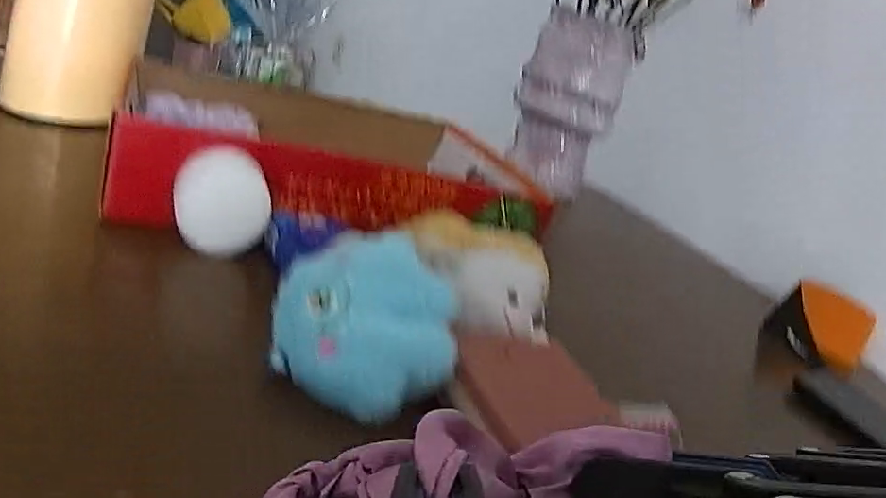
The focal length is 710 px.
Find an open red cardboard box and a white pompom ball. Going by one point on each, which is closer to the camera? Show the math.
Open red cardboard box: at (348, 189), depth ≈ 47.2 cm
White pompom ball: at (220, 202), depth ≈ 40.5 cm
Comparison: 40.5 < 47.2
Closer: white pompom ball
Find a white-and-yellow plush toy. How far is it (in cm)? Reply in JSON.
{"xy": [499, 274], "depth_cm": 38.6}
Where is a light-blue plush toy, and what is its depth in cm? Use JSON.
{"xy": [364, 325], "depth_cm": 31.5}
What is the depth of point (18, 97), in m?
0.54
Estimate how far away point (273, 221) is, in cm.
43.9
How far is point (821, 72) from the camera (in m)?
0.77
